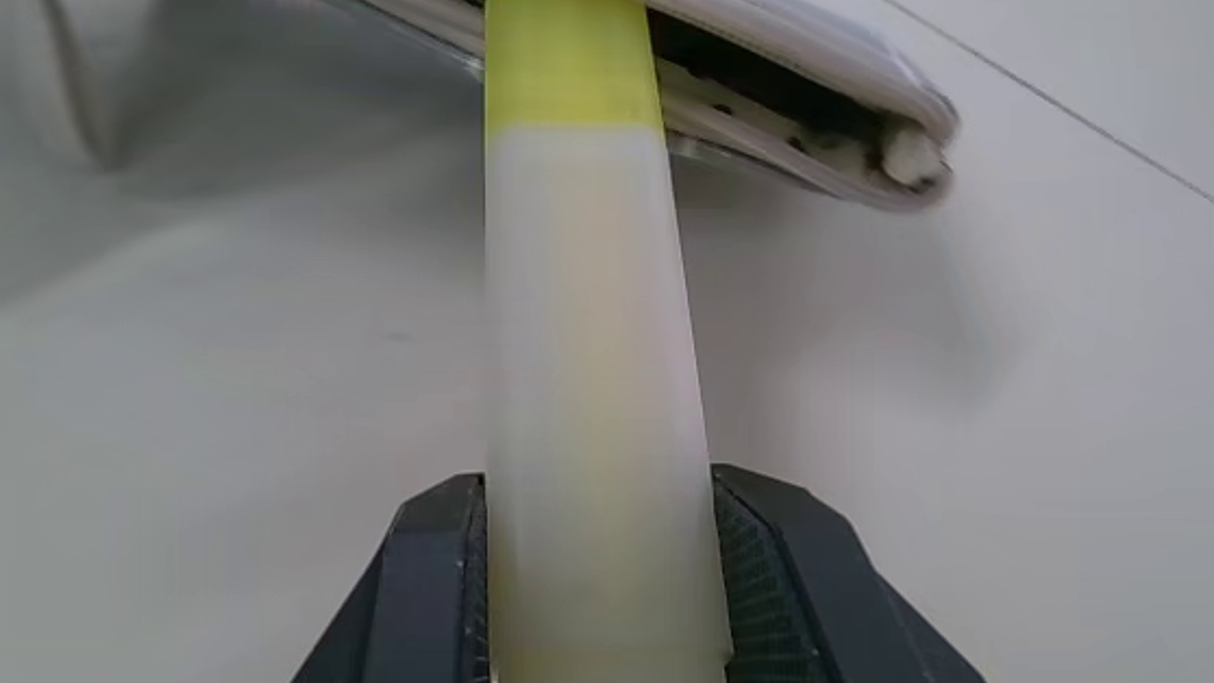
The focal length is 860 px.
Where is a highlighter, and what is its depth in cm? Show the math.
Position in the image: (588, 366)
Endpoints: (492, 358), (694, 352)
Size in the image = sqrt((694 - 492)**2 + (358 - 352)**2) = 202 px
True size ~ 2.3 cm
Depth = focal length * true size / size in the image = 860 * 2.3 / 202 = 9.8 cm
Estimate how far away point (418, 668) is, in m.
0.065
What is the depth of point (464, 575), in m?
0.072
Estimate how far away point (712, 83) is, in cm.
14.3
